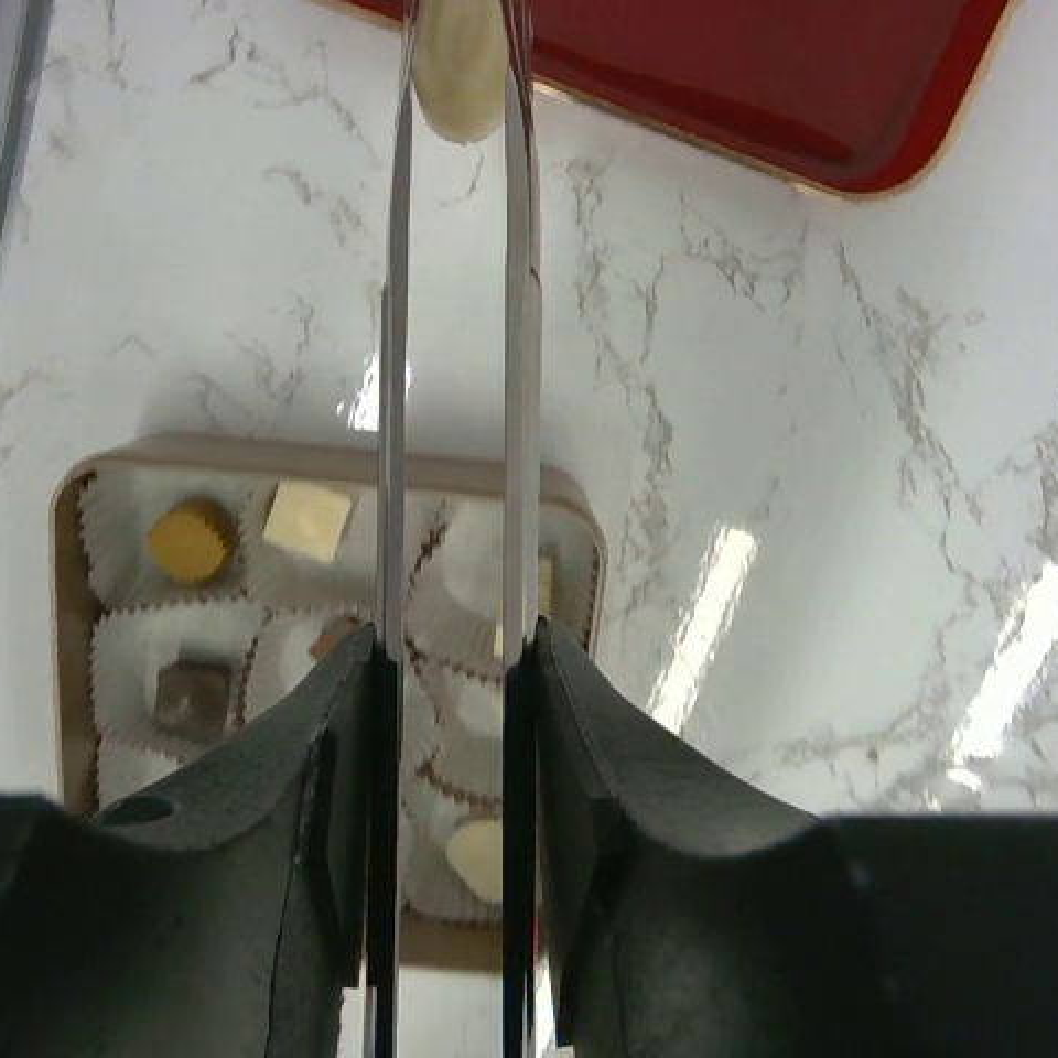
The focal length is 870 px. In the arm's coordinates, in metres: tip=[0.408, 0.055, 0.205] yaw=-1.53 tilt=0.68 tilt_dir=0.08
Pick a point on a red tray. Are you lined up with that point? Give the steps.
Red tray: at (840, 93)
Where the gripper would land, going straight down: (476, 506)
Gap right in the picture: about 0.123 m
Gap up in the picture: about 0.135 m
Picture right, in the arm's axes = (cos(yaw), sin(yaw)) = (cos(-1.53), sin(-1.53)) = (0.041, -0.999)
Picture up, in the arm's axes = (-sin(yaw), cos(yaw)) = (0.999, 0.041)
Move = gap right * picture right + gap up * picture up = 0.123 * (0.041, -0.999) + 0.135 * (0.999, 0.041) = (0.140, -0.117) m
Goal = tip + move = (0.408, 0.055) + (0.140, -0.117) = (0.548, -0.062) m
Length of the move = sqrt(0.140^2 + (-0.117)^2) = 0.182 m
Lined up (within 0.02 m)? 0.182 >= 0.02, so no
